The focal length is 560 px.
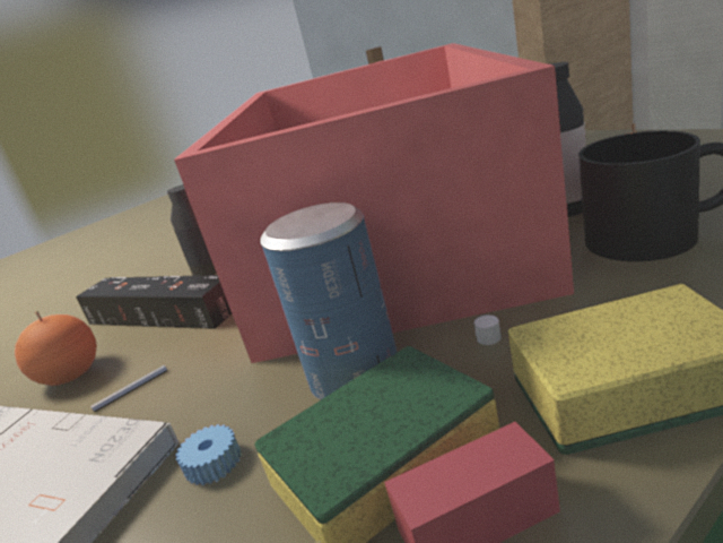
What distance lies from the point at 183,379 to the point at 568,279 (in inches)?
12.37

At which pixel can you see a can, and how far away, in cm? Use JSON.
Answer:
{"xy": [330, 293], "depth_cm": 33.1}

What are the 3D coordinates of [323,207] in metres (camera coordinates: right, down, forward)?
(-0.025, -0.042, 0.364)

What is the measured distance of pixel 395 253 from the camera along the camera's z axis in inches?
16.20

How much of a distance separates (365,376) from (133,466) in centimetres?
15.4

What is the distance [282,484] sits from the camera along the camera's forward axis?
28.5 cm

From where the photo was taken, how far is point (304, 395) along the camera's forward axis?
0.392 metres

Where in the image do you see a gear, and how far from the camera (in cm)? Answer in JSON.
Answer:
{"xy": [209, 455], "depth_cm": 33.4}

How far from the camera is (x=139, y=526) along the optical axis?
0.316m

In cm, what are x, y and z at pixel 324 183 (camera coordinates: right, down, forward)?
(-2.6, -6.1, 38.8)

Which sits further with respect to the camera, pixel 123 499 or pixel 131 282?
pixel 131 282

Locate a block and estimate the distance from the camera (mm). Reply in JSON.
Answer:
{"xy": [477, 491], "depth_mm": 242}

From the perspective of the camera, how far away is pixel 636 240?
44.2cm

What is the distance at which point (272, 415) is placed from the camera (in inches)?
14.94

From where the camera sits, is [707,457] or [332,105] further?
[332,105]

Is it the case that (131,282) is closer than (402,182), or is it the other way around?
(402,182)

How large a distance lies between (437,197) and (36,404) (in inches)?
14.81

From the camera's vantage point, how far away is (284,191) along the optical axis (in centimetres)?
39.0

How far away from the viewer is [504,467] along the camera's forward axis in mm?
250

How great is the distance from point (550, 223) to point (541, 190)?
0.027 meters
